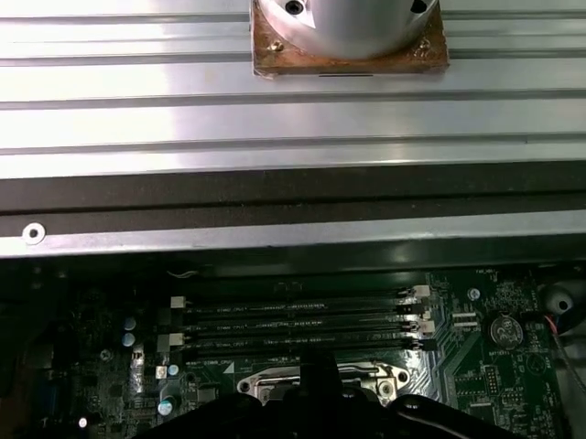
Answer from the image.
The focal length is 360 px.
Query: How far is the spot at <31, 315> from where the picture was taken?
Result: 16.1cm
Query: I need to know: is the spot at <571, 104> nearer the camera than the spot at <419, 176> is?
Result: no
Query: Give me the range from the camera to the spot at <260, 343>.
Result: 21.8cm
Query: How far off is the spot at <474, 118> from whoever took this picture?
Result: 29.3cm
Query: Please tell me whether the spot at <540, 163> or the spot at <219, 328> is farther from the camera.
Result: the spot at <219, 328>
